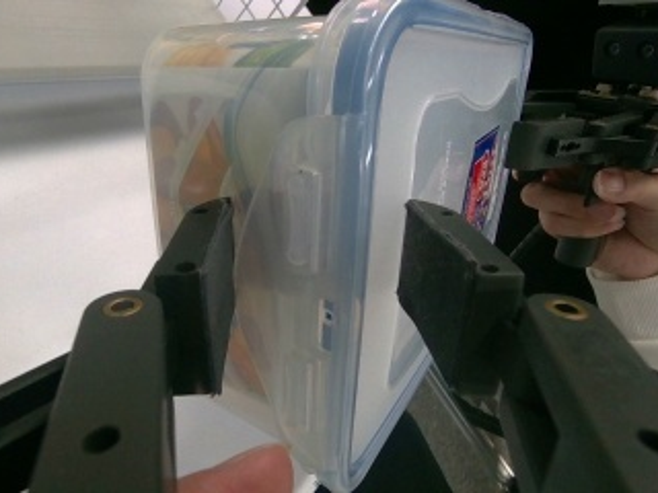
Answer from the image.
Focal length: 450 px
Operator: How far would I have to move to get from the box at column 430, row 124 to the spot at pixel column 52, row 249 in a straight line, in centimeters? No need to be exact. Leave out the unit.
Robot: 19
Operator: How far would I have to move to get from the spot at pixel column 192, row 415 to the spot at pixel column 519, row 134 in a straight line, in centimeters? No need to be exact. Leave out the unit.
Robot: 22
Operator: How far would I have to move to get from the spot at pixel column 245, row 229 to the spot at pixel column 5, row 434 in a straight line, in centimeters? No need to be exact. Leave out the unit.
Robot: 9
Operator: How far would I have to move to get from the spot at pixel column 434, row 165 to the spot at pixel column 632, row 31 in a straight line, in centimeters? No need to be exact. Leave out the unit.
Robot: 18
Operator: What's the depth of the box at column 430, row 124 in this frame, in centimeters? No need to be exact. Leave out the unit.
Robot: 16
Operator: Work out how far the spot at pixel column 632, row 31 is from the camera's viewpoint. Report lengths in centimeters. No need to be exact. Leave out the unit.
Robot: 27
